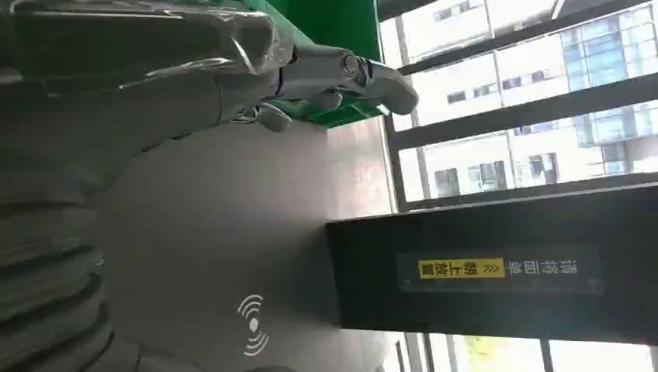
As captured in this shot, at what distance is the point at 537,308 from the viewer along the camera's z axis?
320mm

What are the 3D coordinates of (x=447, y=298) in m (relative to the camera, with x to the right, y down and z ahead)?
(0.122, 0.121, 0.359)

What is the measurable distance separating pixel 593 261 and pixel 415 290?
0.559 ft

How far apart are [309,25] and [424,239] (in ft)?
1.24

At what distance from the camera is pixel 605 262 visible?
29.6 cm

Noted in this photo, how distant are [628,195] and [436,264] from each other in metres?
0.18

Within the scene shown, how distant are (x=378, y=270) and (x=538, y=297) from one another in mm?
166

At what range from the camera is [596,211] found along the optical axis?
29.9 centimetres

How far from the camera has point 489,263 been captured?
34.1 centimetres

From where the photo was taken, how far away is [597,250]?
0.30m

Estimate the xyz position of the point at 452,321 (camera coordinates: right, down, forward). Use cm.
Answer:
(12.7, 14.4, 35.7)

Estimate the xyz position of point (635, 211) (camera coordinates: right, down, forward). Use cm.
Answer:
(26.3, 2.1, 28.6)

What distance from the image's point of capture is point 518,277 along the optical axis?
1.076 feet

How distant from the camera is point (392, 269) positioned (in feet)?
1.27

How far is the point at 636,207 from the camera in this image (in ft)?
0.94

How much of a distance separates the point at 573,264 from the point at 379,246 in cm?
19.2

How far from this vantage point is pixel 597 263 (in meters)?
0.30
